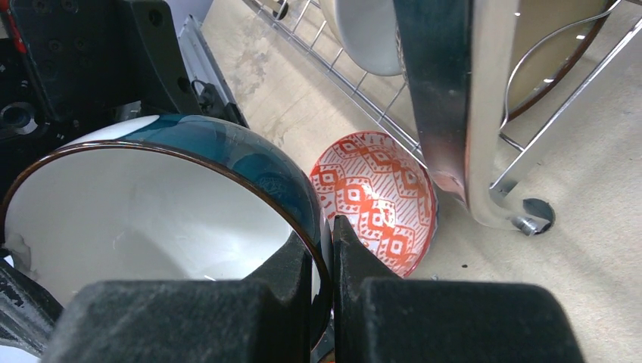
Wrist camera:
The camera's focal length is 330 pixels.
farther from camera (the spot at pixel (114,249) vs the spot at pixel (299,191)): The spot at pixel (114,249)
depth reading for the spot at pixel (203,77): 550 mm
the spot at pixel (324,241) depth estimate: 112 mm
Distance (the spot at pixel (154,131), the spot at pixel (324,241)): 66 mm
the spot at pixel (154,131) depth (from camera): 104 mm
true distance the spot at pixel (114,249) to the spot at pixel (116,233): 8 mm
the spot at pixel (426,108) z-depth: 75 mm
